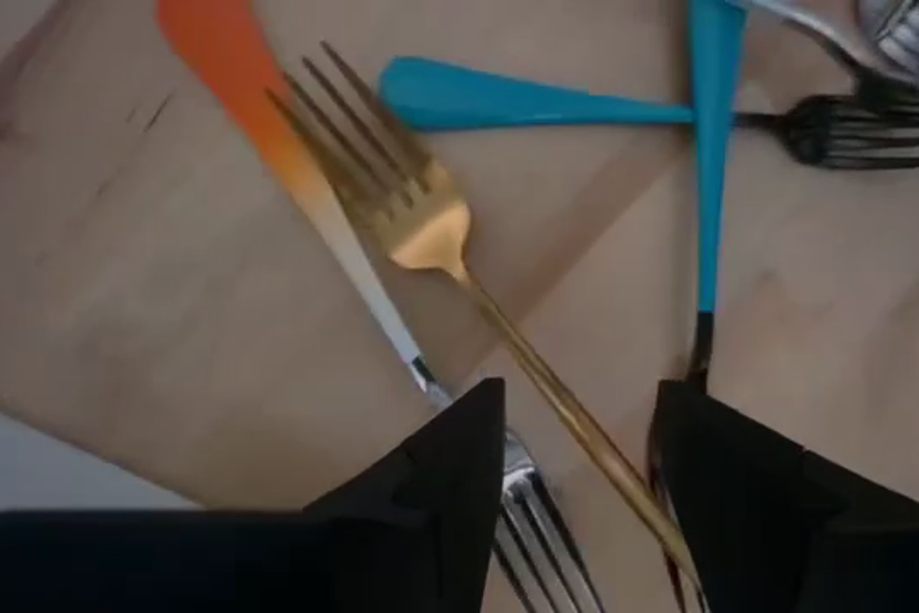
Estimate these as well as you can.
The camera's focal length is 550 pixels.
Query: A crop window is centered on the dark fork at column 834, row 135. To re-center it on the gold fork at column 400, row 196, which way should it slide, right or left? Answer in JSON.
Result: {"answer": "left"}
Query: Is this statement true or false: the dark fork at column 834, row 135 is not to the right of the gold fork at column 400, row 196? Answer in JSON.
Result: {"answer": "false"}
